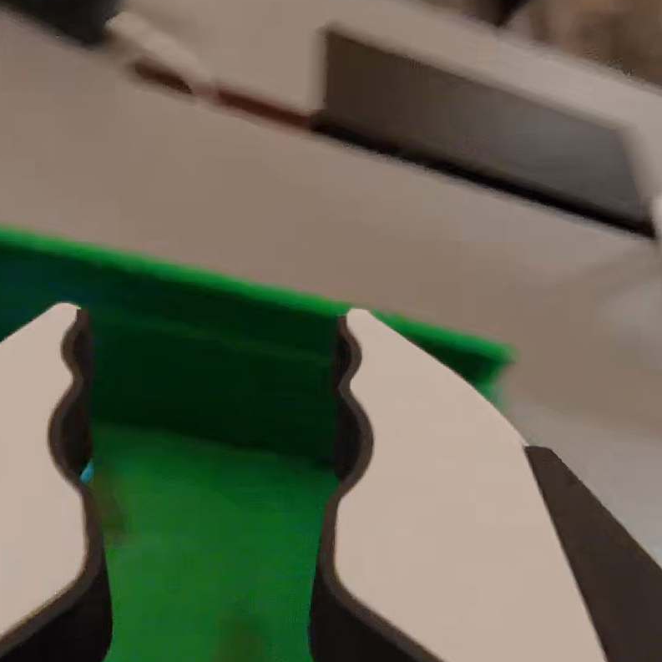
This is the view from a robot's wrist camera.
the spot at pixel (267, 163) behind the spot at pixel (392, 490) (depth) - 30.4 centimetres
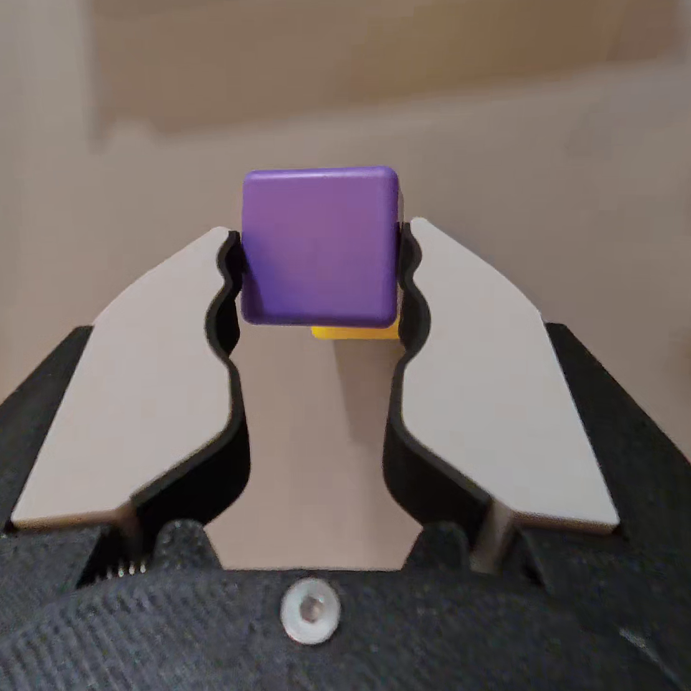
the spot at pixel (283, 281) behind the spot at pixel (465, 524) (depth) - 5.8 centimetres
